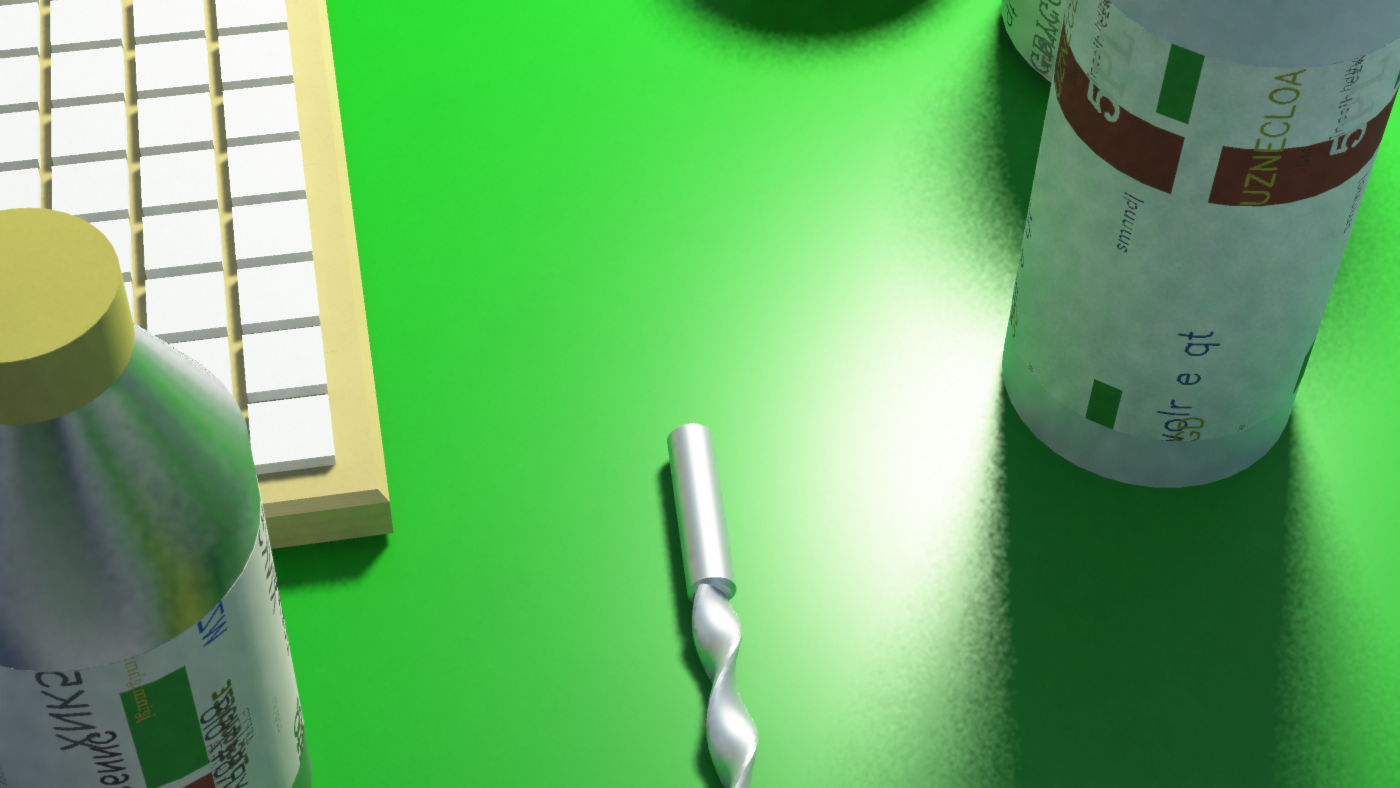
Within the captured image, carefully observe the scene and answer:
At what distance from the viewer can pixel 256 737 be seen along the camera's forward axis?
1.269 ft

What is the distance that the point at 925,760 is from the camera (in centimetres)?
43.4

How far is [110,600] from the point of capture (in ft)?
1.110

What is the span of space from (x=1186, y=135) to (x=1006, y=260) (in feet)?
0.376

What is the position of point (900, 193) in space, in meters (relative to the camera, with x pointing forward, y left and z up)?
(0.534, -0.046, 0.046)

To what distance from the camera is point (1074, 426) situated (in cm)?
47.5

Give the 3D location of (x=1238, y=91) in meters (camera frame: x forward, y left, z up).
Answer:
(0.398, -0.092, 0.052)

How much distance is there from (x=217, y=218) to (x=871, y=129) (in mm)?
154

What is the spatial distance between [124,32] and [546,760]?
216mm

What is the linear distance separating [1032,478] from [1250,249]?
0.076m

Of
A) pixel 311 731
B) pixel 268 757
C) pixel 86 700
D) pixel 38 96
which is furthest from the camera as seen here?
pixel 38 96

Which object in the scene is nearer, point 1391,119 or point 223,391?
point 223,391

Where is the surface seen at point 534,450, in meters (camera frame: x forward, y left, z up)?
(0.481, 0.034, -0.012)

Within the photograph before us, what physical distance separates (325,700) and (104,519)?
0.372ft

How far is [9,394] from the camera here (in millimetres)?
320

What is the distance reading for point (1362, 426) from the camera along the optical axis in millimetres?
491

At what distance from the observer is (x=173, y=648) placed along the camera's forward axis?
0.353 meters

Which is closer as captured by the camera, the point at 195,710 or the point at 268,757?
the point at 195,710

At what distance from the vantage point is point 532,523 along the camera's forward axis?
1.537 ft

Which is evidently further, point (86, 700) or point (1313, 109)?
point (1313, 109)

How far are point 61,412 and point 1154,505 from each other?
237 millimetres

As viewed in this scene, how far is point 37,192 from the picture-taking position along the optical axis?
503 millimetres

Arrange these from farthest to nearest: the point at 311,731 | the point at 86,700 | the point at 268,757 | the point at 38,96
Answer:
the point at 38,96 > the point at 311,731 > the point at 268,757 > the point at 86,700
